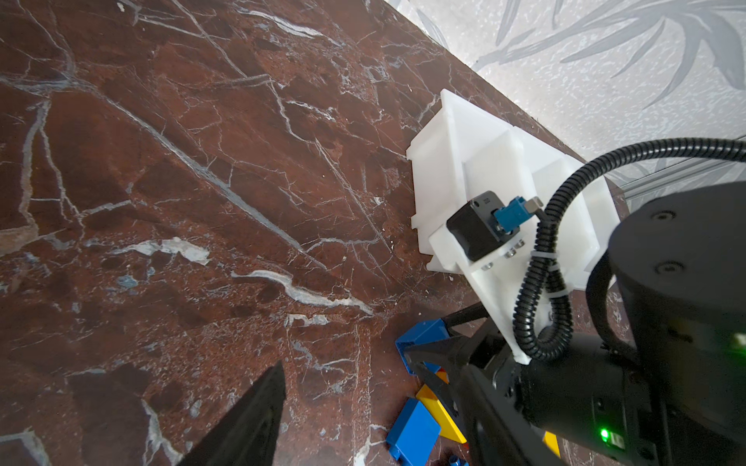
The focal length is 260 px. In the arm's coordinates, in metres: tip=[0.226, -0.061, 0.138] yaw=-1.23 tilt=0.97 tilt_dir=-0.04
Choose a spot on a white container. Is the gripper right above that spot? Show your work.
White container: pixel (470, 154)
Spot straight below the gripper: (285, 367)
Offset right in the picture: about 0.226 m
Offset up in the picture: about 0.255 m
Picture right, in the arm's axes = (cos(yaw), sin(yaw)) = (cos(-1.23), sin(-1.23)) = (0.334, -0.942)
Picture up, in the arm's axes = (-sin(yaw), cos(yaw)) = (0.942, 0.334)
Move = offset right * picture right + offset up * picture up = 0.226 * (0.334, -0.942) + 0.255 * (0.942, 0.334) = (0.316, -0.128) m
New position = tip + move = (0.226, -0.061) + (0.316, -0.128) = (0.542, -0.189) m
Distance to move = sqrt(0.316^2 + (-0.128)^2) = 0.341 m
Lined up (within 0.02 m)? 0.341 >= 0.02, so no
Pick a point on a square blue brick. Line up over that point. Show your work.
Square blue brick: pixel (415, 431)
Spot straight below the gripper: (285, 367)
Offset right in the picture: about 0.109 m
Offset up in the picture: about -0.047 m
Picture right, in the arm's axes = (cos(yaw), sin(yaw)) = (cos(-1.23), sin(-1.23)) = (0.334, -0.942)
Picture up, in the arm's axes = (-sin(yaw), cos(yaw)) = (0.942, 0.334)
Move = offset right * picture right + offset up * picture up = 0.109 * (0.334, -0.942) + (-0.047) * (0.942, 0.334) = (-0.008, -0.118) m
New position = tip + move = (0.226, -0.061) + (-0.008, -0.118) = (0.218, -0.179) m
Distance to move = sqrt((-0.008)^2 + (-0.118)^2) = 0.118 m
Lined up already (within 0.02 m)? 0.118 >= 0.02, so no
